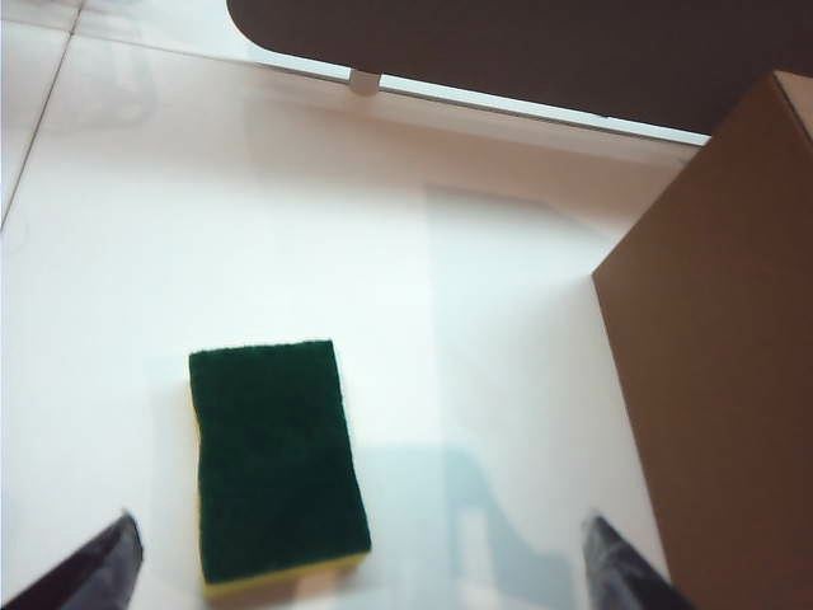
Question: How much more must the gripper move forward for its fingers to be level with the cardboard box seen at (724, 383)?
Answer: 16.3 cm.

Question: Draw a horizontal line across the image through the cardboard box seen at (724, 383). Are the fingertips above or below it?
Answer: Below.

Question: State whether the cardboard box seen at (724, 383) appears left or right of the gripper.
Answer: Right.

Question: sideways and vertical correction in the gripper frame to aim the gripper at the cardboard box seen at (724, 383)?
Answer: Right 15.6 cm, down 8.8 cm.

